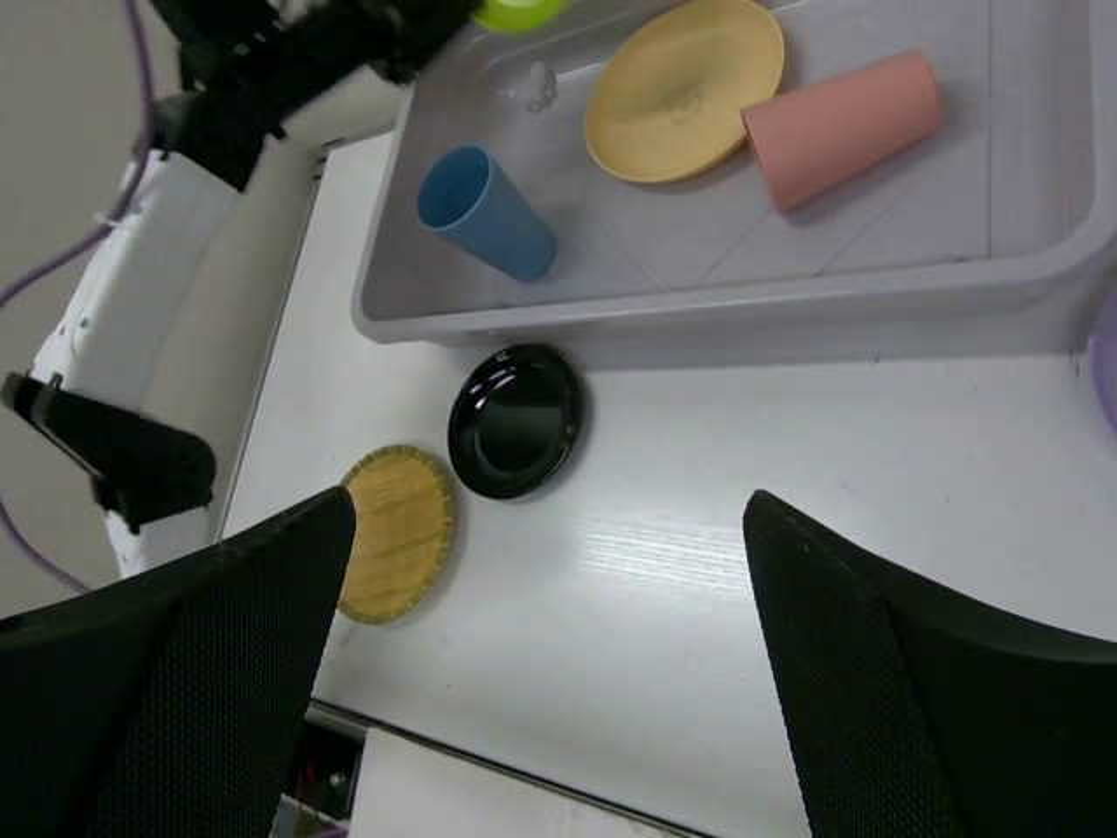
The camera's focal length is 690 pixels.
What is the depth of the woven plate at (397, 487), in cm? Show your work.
Physical size ≈ 17.1 cm
Opposite edges: (394, 619), (399, 446)
Apparent size = √((399 - 394)² + (619 - 446)²) = 173 px
Depth = focal length × physical size / apparent size = 690 × 17.1 / 173 = 68.2 cm
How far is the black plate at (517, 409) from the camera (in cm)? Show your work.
Physical size ≈ 14.5 cm
Opposite edges: (515, 346), (515, 496)
Apparent size = 496 - 346 = 150 px
Depth = focal length × physical size / apparent size = 690 × 14.5 / 150 = 66.7 cm
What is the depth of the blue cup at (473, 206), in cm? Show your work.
Physical size ≈ 14.3 cm
Opposite edges: (433, 166), (542, 275)
Apparent size = √((542 - 433)² + (275 - 166)²) = 154 px
Depth = focal length × physical size / apparent size = 690 × 14.3 / 154 = 64.1 cm
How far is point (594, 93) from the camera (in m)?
0.689
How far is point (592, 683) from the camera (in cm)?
54.1
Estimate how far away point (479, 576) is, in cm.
62.8
